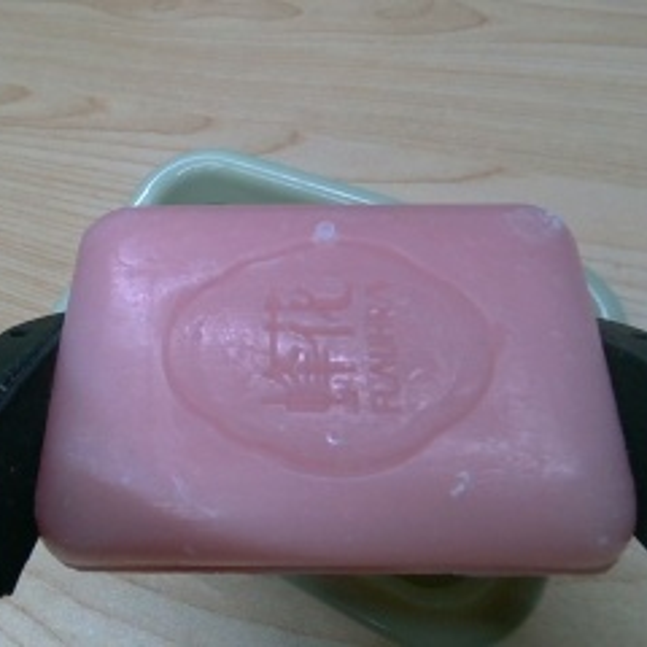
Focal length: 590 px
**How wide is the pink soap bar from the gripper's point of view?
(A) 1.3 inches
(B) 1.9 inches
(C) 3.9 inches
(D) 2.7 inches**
(B) 1.9 inches

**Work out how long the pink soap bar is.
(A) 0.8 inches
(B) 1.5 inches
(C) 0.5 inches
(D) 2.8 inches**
(D) 2.8 inches

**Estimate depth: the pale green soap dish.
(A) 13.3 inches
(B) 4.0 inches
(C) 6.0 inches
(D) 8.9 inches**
(C) 6.0 inches

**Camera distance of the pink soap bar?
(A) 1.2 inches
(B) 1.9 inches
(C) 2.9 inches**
(C) 2.9 inches

